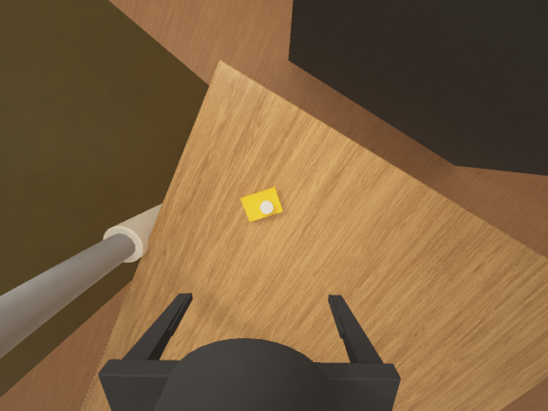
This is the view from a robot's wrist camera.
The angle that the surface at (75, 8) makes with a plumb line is 0°.
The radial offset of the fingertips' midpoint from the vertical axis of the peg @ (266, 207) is 3 cm.
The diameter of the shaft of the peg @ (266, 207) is 3 cm.
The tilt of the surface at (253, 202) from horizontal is 0°.
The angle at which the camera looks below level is 73°.
